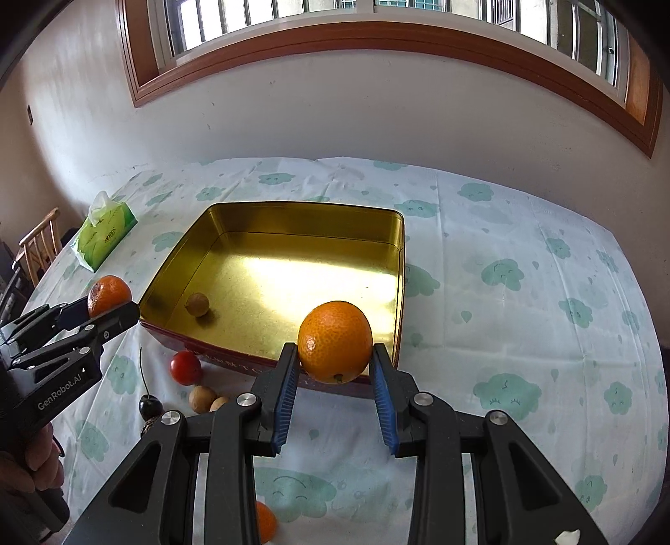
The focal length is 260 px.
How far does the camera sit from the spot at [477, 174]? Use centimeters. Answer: Around 48.1cm
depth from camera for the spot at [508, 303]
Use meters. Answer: Around 0.230m
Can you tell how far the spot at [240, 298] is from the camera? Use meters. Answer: Around 0.257m
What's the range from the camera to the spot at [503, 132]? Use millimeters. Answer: Around 385mm
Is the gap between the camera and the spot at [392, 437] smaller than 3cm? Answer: No
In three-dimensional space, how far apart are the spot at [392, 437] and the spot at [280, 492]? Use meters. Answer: Around 0.141m
